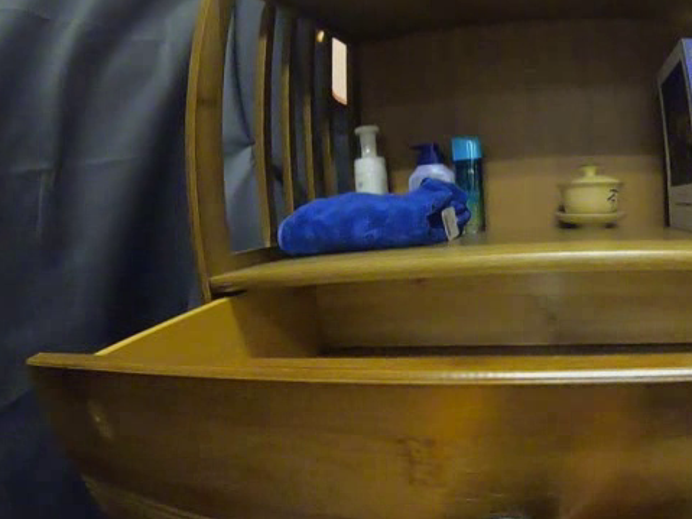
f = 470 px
The spot at pixel column 162, row 152 is at a depth of 108.0 cm.
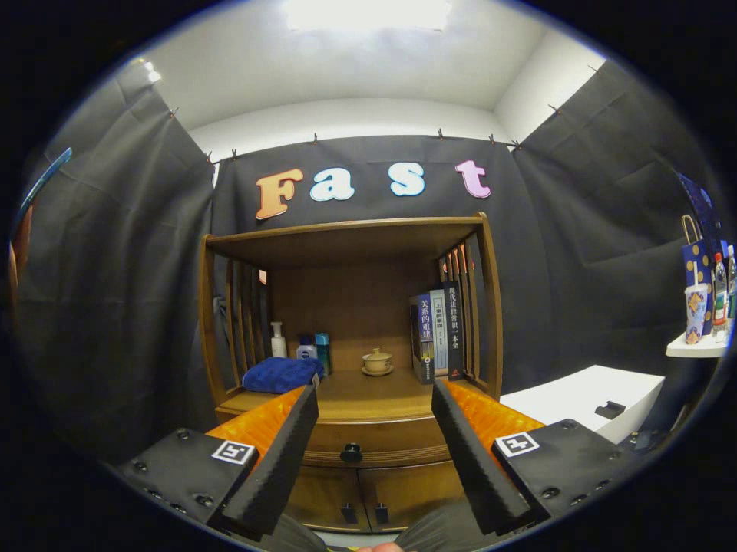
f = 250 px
The spot at pixel column 218, row 208 is at a depth of 156.6 cm.
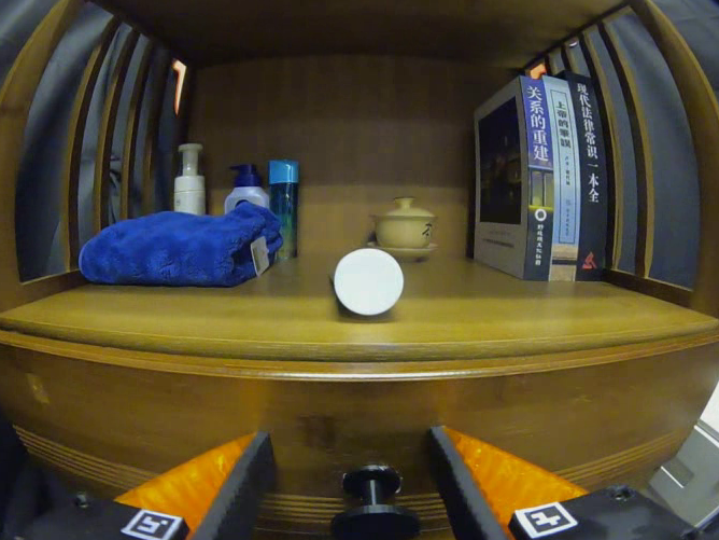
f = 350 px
The spot at pixel column 118, row 303 is at a depth of 20.9 cm.
